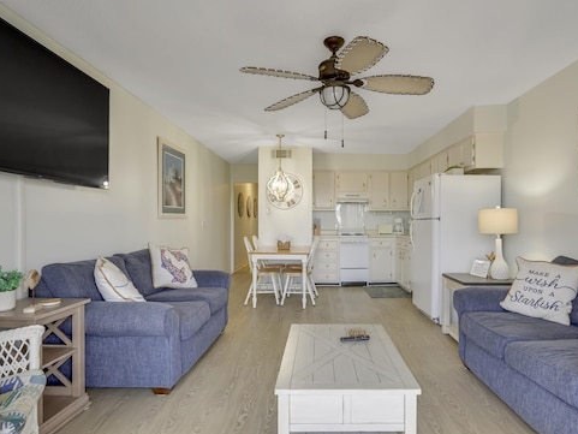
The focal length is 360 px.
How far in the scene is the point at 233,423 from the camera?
2.05 m

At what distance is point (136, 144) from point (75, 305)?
6.63 feet

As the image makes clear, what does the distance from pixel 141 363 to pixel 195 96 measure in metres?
2.47

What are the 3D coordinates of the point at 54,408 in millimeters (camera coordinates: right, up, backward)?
(-1327, -1091, -2133)

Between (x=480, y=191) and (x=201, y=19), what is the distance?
127 inches

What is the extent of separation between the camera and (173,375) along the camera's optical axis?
2438mm

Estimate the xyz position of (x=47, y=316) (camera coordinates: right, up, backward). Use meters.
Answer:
(-1.25, -0.52, -1.96)

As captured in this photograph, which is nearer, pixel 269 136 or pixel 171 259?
pixel 171 259

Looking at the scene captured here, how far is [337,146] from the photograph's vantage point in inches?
233

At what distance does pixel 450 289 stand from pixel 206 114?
3.31m

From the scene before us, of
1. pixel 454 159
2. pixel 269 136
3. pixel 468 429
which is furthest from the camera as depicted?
pixel 269 136

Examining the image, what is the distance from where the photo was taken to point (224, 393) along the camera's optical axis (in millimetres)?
2416

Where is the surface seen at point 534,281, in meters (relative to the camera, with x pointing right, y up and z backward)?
(1.79, -0.47, -2.46)

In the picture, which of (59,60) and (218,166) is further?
(218,166)

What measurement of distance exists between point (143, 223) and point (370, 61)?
9.46ft

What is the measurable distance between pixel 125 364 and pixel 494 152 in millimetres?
3966

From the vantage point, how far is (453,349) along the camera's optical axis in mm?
3108

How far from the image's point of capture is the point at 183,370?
2582 mm

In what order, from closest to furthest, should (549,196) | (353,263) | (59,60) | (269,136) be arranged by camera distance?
(59,60)
(549,196)
(269,136)
(353,263)

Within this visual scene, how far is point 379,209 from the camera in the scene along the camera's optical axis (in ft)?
21.8

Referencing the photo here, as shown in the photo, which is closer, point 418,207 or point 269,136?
point 418,207

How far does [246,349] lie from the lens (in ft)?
10.6

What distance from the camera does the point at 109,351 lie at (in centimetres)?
245
